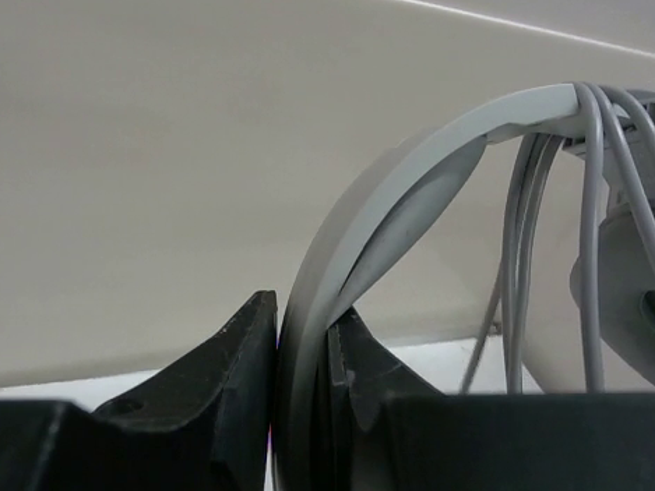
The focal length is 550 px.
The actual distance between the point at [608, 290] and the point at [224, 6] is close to 409 mm.
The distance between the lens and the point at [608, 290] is 200 mm.
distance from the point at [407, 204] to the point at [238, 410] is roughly 72 mm
